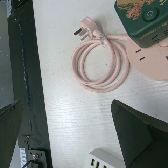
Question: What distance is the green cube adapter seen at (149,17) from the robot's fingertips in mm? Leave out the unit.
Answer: 121

